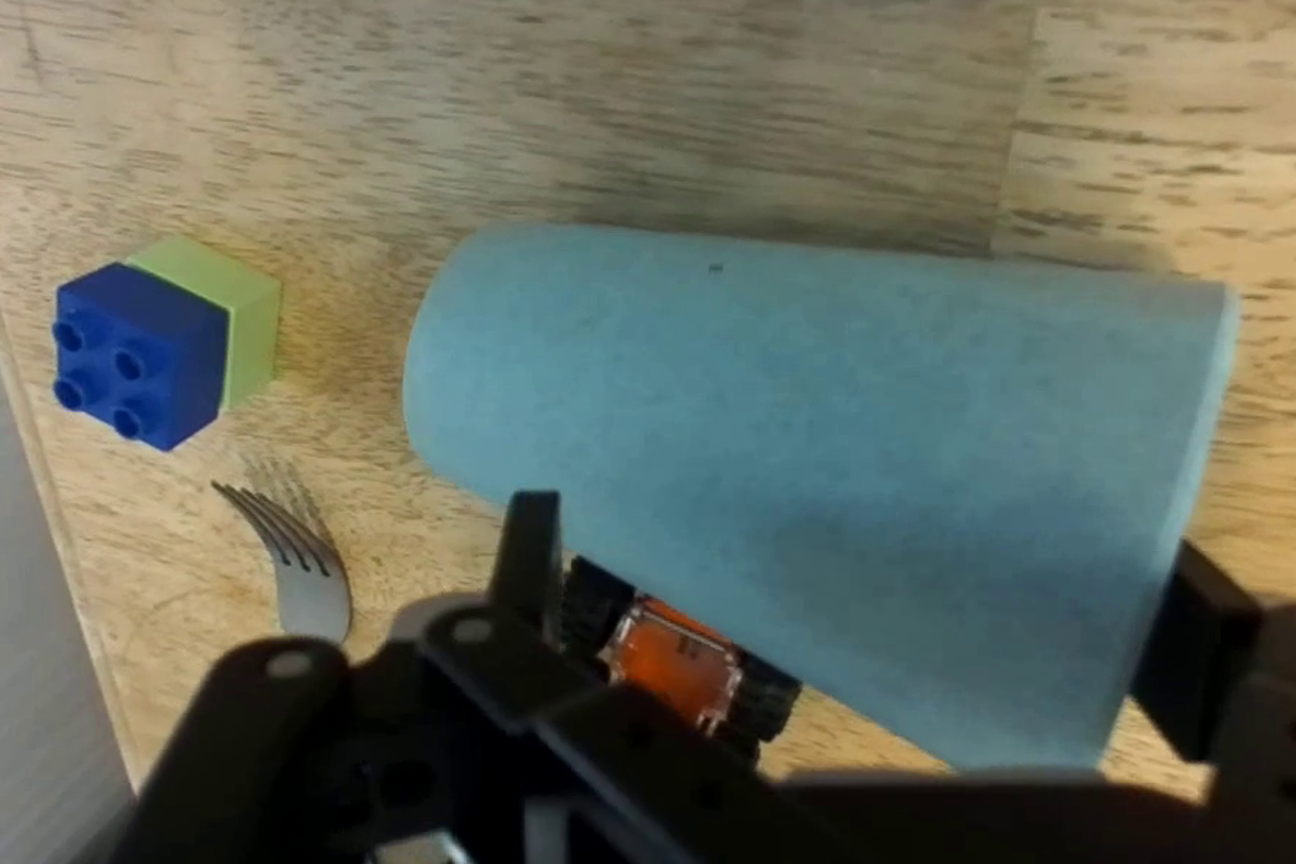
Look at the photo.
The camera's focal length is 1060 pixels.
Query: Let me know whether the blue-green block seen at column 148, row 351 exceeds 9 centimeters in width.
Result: Nope.
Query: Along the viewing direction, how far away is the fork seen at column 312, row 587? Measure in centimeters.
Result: 30.6 centimeters.
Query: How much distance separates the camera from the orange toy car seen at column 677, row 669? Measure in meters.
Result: 0.217 meters.
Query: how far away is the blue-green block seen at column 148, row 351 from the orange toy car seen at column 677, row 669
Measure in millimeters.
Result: 134 millimeters.
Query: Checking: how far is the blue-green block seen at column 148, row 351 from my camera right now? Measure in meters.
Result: 0.235 meters.
